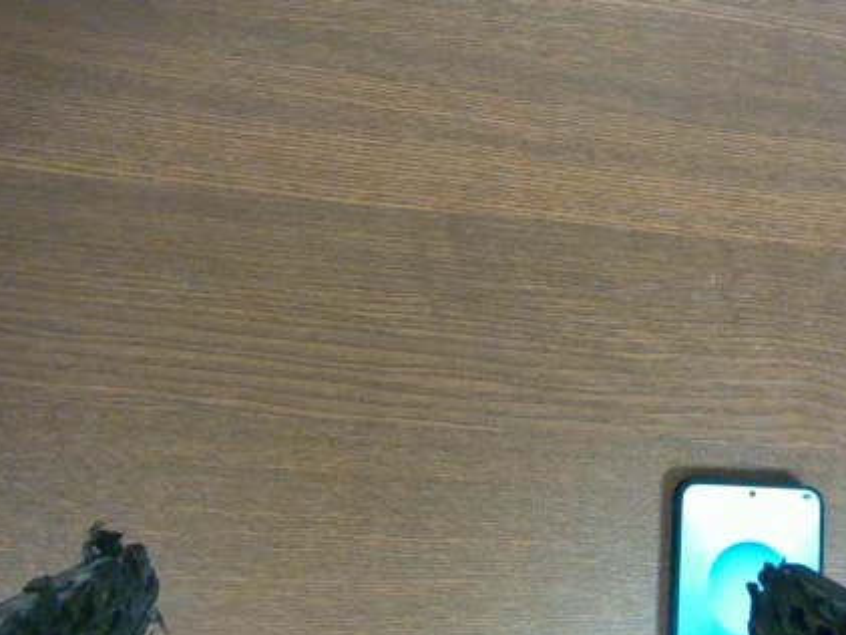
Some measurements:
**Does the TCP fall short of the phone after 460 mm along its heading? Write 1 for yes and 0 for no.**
0

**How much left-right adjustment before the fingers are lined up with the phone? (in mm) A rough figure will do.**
right by 141

